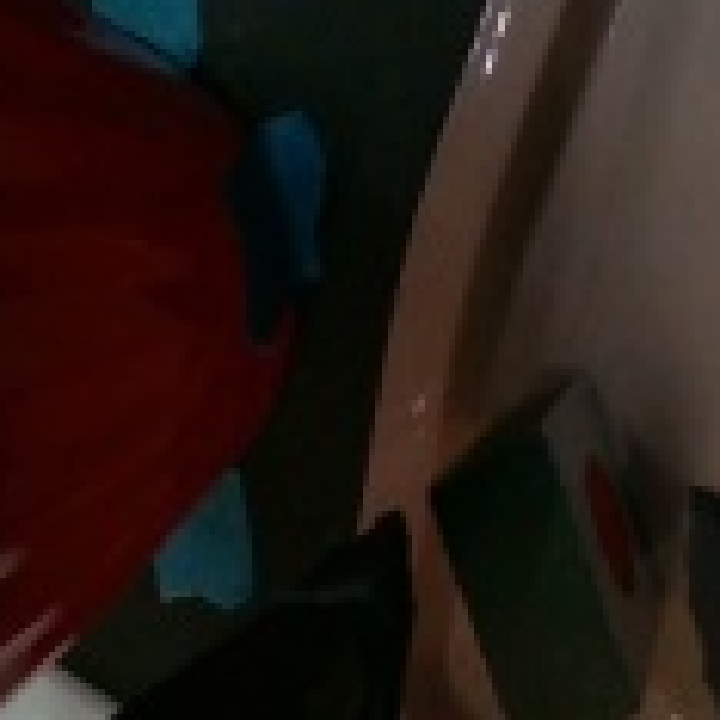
Which has the larger distance to the camera, point <587, 323> or point <255, 470>? Reply in plain English.
=> Point <255, 470>.
Can you tell if point <618, 298> is more than 0.22 m away from the camera?
=> No
Estimate the true distance between point <255, 470> and point <618, 716>. A rough figure will do. Reply in plain English.
=> About 0.09 m.
What depth would a depth sensor at the camera report for point <329, 132>? A rough figure will do. Reply in plain English.
=> About 0.19 m.
Please tell me the depth of point <446, 273> as seen from the camera. A rough figure will do. Reply in plain English.
=> That's 0.17 m.
